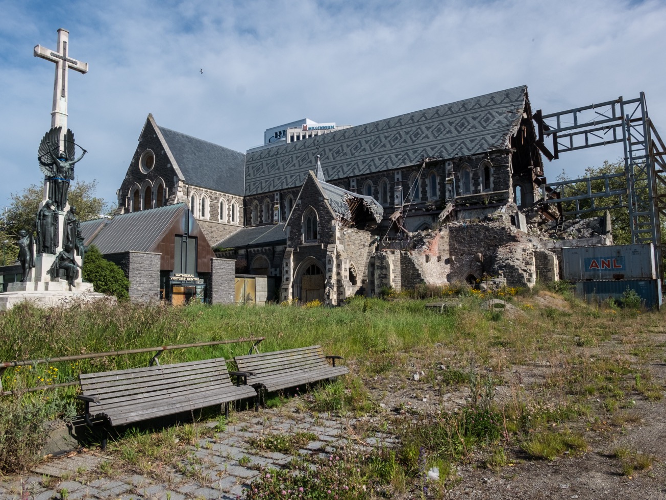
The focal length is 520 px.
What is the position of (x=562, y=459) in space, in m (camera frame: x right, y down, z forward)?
(2.12, 1.93, 4.74)

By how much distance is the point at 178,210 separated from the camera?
25.5 m

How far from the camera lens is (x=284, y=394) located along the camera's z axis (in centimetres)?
783

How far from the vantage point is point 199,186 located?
36.3 metres

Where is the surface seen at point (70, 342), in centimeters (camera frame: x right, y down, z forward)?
(-363, 128, 730)

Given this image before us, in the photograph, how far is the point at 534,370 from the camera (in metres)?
9.00

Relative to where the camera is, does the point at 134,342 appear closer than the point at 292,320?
Yes

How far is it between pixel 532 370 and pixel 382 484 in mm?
5607

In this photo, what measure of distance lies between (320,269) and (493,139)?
12926mm

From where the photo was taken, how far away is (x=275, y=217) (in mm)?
37496

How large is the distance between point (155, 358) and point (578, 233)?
92.6 ft

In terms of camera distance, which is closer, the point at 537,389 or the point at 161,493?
the point at 161,493

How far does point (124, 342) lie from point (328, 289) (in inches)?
727

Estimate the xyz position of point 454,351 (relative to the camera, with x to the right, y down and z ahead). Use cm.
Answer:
(263, 219, 1118)

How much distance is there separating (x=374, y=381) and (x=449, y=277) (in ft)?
64.2

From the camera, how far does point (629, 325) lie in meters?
14.8

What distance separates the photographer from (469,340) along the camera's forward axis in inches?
489

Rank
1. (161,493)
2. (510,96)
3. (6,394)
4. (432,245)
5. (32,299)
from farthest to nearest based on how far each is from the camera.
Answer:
(510,96), (432,245), (32,299), (6,394), (161,493)

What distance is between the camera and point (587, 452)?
4.85 m

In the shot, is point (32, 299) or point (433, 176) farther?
point (433, 176)

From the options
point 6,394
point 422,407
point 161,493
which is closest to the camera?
point 161,493

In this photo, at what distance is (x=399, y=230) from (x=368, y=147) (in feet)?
27.0

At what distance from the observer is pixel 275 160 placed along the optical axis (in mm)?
41635
